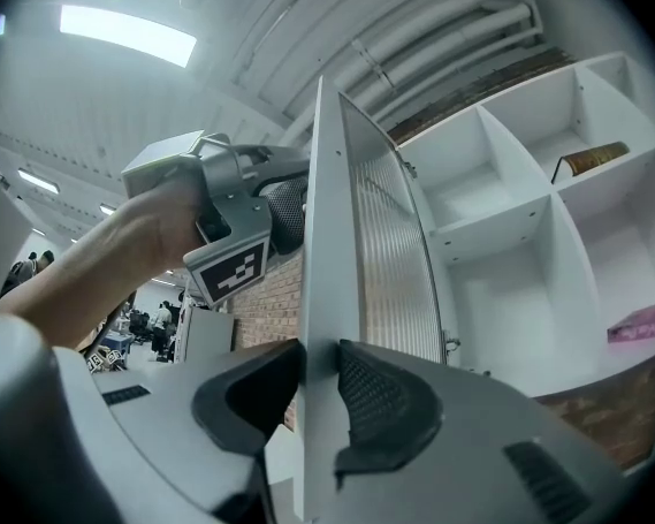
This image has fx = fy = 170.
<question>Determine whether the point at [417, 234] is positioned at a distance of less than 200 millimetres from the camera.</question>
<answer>no</answer>
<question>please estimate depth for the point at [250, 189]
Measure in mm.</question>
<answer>The point at [250, 189] sits about 138 millimetres away.</answer>
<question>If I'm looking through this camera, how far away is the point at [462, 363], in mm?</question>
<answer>383 millimetres or so.</answer>
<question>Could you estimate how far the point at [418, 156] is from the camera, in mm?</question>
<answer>It's 475 millimetres away.</answer>
